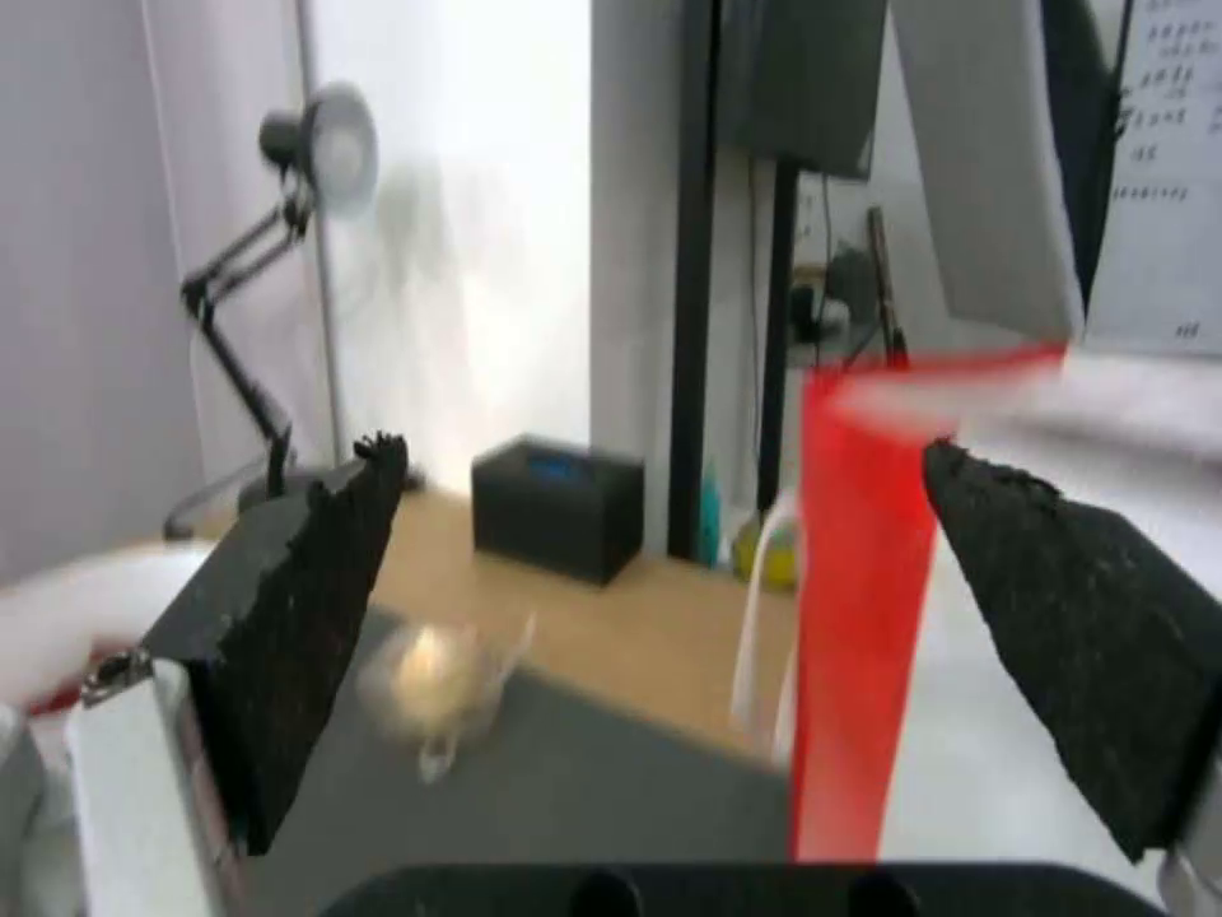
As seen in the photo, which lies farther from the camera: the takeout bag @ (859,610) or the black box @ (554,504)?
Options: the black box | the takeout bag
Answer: the black box
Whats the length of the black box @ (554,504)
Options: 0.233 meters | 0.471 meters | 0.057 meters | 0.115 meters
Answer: 0.233 meters
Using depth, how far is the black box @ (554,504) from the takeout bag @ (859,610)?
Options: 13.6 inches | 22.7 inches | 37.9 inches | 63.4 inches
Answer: 22.7 inches
